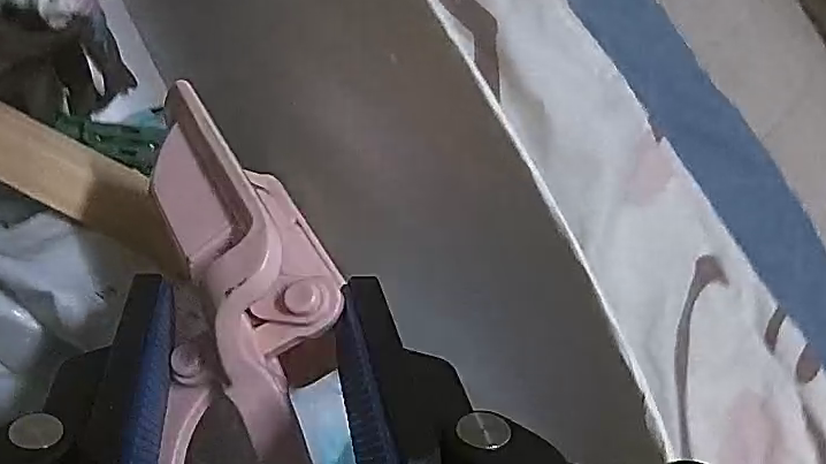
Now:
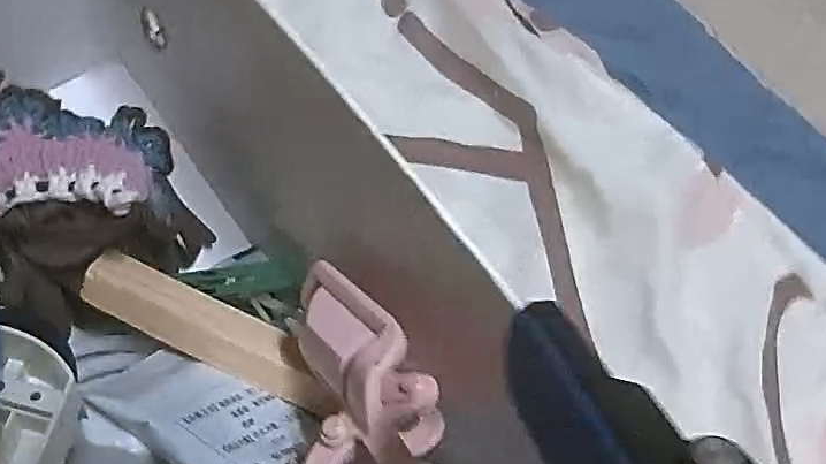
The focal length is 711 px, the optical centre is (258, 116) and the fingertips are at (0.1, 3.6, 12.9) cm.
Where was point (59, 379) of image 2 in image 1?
out of view
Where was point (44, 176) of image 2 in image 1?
out of view
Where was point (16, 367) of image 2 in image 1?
out of view
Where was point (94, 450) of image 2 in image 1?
out of view
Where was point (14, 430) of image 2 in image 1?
out of view
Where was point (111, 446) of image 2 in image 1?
[4, 317]
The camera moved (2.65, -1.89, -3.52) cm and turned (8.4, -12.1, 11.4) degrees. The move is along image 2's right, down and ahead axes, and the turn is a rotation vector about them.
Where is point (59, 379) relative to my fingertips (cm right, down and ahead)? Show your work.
In image 1: out of view, so can't triangulate
Depth ≈ 16.5 cm
Right of the camera ≈ -5.0 cm
Down from the camera ≈ 6.6 cm
From the fingertips = (right, down, depth) − fingertips = (-5.0, 6.6, 16.5) − (0.1, 3.6, 12.9) = (-5.1, 3.0, 3.6) cm
Would the fingertips close on that exact spot? no
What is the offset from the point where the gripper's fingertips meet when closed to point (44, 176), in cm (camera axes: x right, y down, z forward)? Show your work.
In image 1: out of view, so can't triangulate
Depth ≈ 21.7 cm
Right of the camera ≈ -6.8 cm
Down from the camera ≈ 1.9 cm
From the fingertips = (right, down, depth) − fingertips = (-6.8, 1.9, 21.7) − (0.1, 3.6, 12.9) = (-6.9, -1.7, 8.8) cm
Would the fingertips close on that exact spot? no
